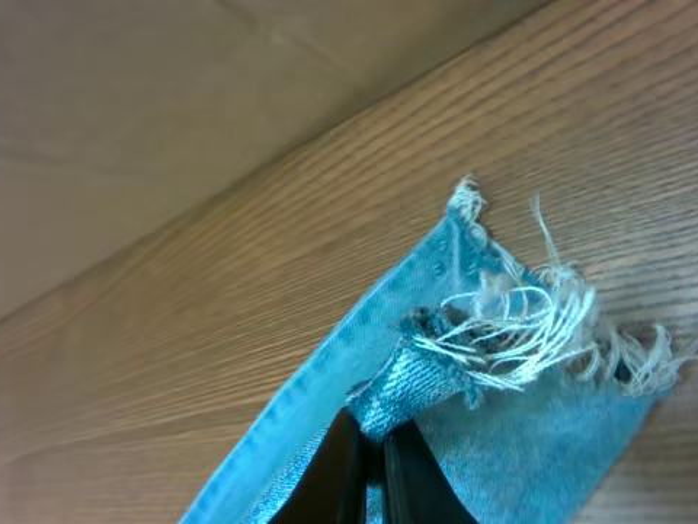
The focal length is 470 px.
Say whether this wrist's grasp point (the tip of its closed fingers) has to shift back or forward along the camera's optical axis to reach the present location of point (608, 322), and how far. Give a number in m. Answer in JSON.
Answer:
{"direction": "forward", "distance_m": 0.091}

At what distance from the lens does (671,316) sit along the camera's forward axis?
0.566 ft

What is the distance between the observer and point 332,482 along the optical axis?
0.207 feet

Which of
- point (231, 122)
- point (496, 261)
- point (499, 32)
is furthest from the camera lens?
point (231, 122)

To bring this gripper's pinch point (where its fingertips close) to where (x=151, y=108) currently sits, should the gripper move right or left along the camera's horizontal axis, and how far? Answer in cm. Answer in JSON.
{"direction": "left", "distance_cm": 10.6}

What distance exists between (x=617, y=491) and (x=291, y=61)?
24.0cm

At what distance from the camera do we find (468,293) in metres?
0.221

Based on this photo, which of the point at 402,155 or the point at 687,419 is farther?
the point at 402,155

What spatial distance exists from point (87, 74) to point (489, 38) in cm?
19.5

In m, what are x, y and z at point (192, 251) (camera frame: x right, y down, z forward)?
(-0.123, -0.009, 0.381)

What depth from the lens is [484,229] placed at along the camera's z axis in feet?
0.746

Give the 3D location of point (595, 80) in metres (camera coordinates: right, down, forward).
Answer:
(0.111, -0.082, 0.206)

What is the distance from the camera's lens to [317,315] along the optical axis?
286mm

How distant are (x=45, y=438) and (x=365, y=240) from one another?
1.389 ft

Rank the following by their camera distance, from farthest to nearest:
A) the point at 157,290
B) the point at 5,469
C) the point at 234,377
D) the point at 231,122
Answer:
the point at 5,469, the point at 157,290, the point at 234,377, the point at 231,122

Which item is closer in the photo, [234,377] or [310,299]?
[310,299]

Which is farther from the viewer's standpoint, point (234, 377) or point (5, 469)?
point (5, 469)

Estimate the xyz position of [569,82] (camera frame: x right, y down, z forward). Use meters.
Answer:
(0.103, -0.084, 0.213)

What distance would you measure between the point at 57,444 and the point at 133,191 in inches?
11.48

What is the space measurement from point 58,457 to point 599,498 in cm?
47.7

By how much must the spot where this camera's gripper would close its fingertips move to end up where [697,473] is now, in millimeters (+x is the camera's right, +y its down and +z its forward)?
(119, 40, 65)

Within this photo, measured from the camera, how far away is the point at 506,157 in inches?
8.92

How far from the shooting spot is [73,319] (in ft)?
1.624

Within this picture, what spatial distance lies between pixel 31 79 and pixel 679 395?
0.950ft

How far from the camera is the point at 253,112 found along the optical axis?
0.908 ft

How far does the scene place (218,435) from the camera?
32.3cm

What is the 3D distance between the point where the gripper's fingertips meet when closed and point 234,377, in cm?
24.6
